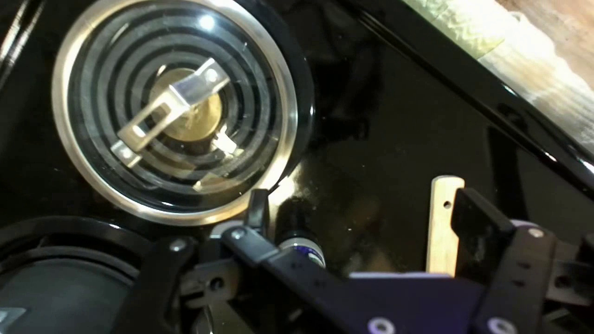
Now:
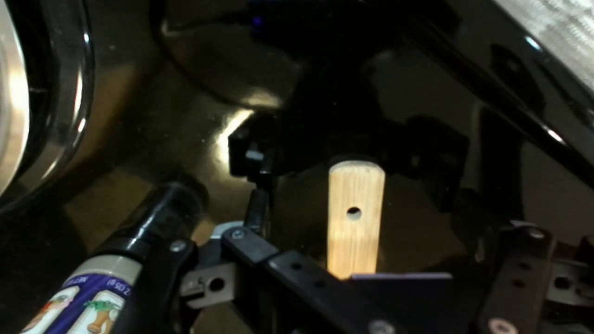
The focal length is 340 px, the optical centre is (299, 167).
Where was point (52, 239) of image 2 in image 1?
hidden
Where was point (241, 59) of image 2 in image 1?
[391, 125]
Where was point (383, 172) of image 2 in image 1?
[466, 184]
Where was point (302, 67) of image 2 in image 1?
[423, 128]
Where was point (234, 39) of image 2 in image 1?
[389, 115]
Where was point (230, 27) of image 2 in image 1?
[388, 110]
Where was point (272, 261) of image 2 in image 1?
on the gripper
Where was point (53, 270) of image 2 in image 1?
hidden
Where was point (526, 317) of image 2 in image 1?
on the gripper
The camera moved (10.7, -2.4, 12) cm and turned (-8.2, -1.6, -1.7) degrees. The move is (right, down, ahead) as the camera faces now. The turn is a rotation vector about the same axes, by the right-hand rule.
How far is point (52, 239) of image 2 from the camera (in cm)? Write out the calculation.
Same point in image 1: hidden, so can't triangulate
Estimated depth ≈ 17.9 cm
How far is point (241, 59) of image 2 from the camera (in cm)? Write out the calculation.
Same point in image 1: (391, 125)
Lens distortion: small
With the camera's turn undone = (391, 125) rotated by (8.2, 1.6, 1.7) degrees = (406, 77)
Shift in x = 406 - 241 = 165 px
Pixels from centre = 406 - 299 = 107 px
Depth = (focal length × move right - pixels from centre × move ahead) / shift = (340 × 10.7 - 107 × 12) / 165 = (3638 - 1284) / 165 = 2354 / 165 = 14.3 cm
